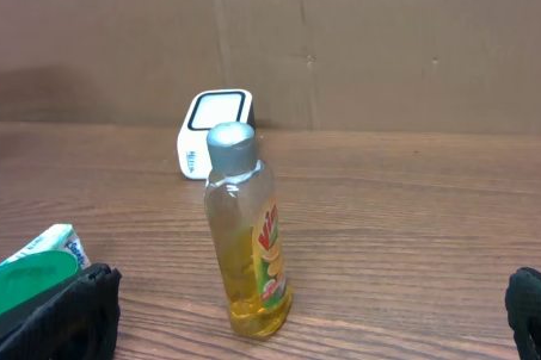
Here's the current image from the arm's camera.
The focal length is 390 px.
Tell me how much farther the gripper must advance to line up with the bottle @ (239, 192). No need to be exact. 14 centimetres.
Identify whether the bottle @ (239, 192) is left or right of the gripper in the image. Left.
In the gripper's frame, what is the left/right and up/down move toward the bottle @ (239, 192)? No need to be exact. Left: 5 centimetres / down: 6 centimetres.
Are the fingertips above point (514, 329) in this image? Yes.
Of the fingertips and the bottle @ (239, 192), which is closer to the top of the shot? The bottle @ (239, 192).
